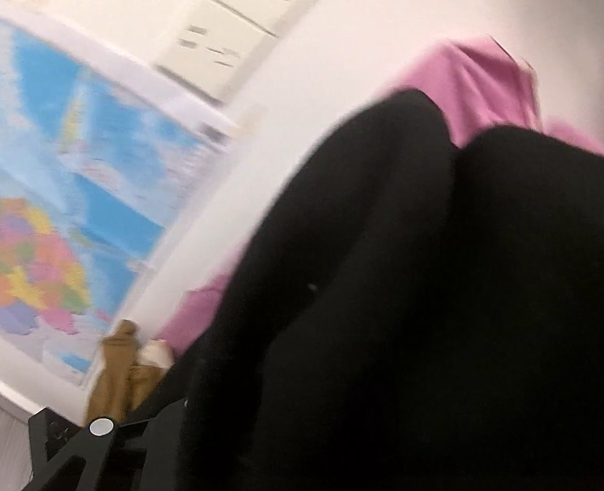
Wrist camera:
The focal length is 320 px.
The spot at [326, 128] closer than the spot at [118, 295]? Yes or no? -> yes
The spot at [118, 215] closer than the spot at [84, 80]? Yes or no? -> no
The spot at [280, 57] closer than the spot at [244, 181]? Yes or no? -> yes
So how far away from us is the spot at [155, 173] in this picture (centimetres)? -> approx. 33.2 cm
